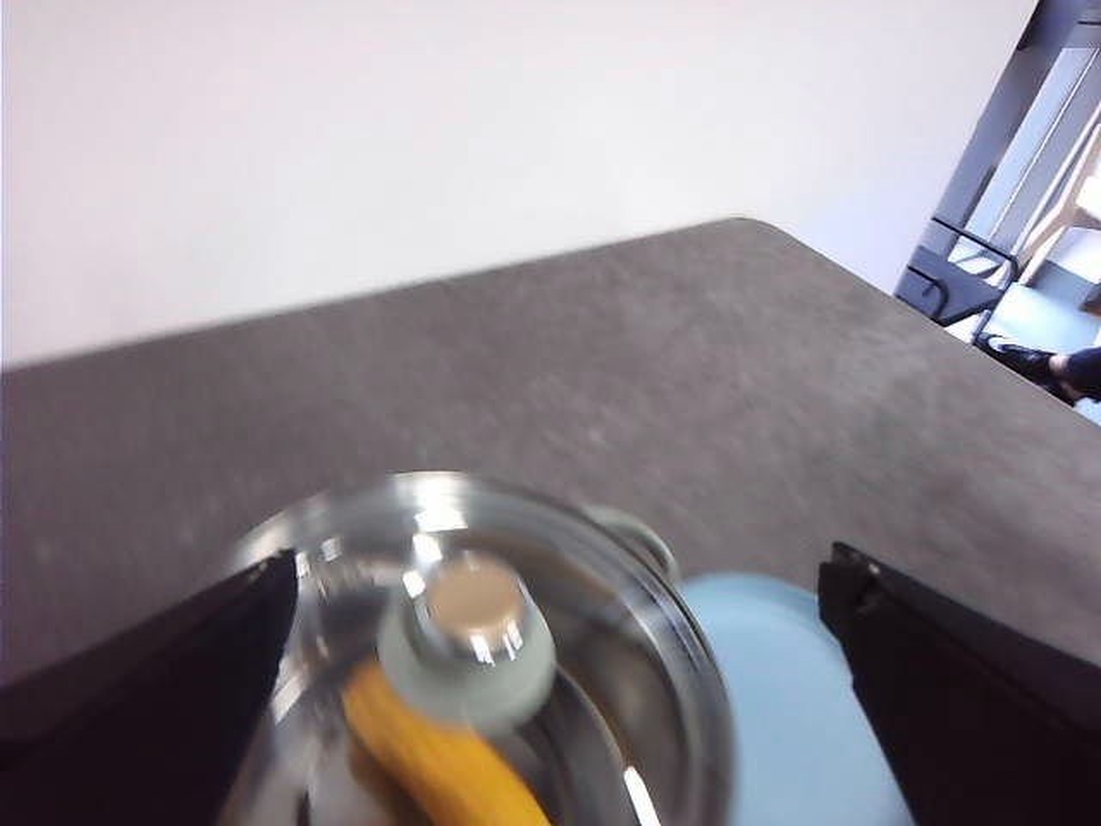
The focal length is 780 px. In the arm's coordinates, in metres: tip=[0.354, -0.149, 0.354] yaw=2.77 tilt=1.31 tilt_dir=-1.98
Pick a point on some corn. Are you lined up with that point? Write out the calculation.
Corn: pixel (430, 758)
Going straight down, the gripper lands: below the picture
Gap right in the picture ~ -0.025 m
Gap up in the picture ~ 0.111 m
Picture right, in the arm's axes = (cos(yaw), sin(yaw)) = (cos(2.77), sin(2.77)) = (-0.932, 0.363)
Picture up, in the arm's axes = (-sin(yaw), cos(yaw)) = (-0.363, -0.932)
Move = gap right * picture right + gap up * picture up = -0.025 * (-0.932, 0.363) + 0.111 * (-0.363, -0.932) = (-0.017, -0.113) m
Goal = tip + move = (0.354, -0.149) + (-0.017, -0.113) = (0.337, -0.262) m
Length of the move = sqrt((-0.017)**2 + (-0.113)**2) = 0.114 m
Lined up (within 0.02 m)? 0.114 >= 0.02, so no
